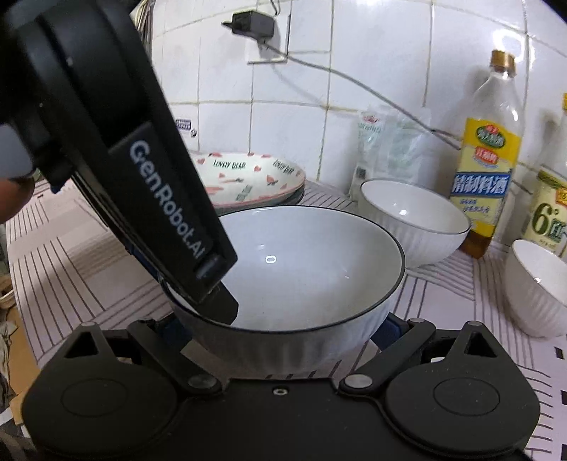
| measured distance the black plug near (253, 23) to point (472, 264) (cm) | 45 |
| point (305, 160) depth (cm) | 44 |
| estimated 3D distance, point (348, 105) to point (338, 284) (cm) | 33 |
| 3D distance between point (158, 297) and point (62, 193) (cm) | 39 |
